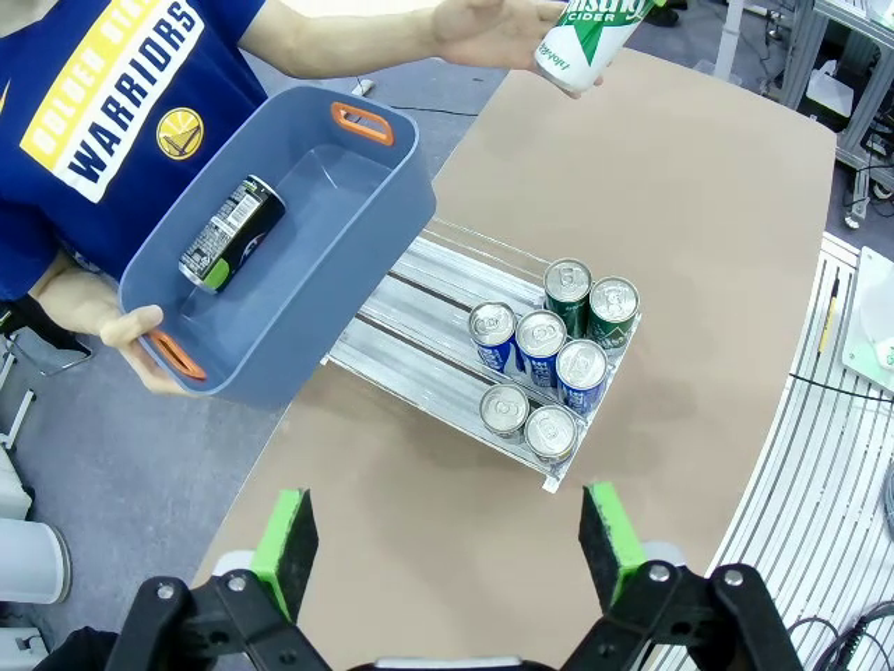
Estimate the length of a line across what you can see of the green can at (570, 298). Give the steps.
Real span ≈ 4.2 cm
Edges: (546, 295), (586, 300)
Span in pixels = √((586 - 546)² + (300 - 295)²) = 40 px
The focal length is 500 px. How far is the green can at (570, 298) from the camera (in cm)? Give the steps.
Distance = focal length × real span / span in pixels = 500 × 4.2 / 40 = 52.5 cm
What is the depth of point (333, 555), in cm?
61.2
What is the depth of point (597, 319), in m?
0.505
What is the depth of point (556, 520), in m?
0.571
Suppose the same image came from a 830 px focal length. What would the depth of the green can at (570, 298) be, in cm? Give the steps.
Distance = focal length × real span / span in pixels = 830 × 4.2 / 40 = 87.2 cm
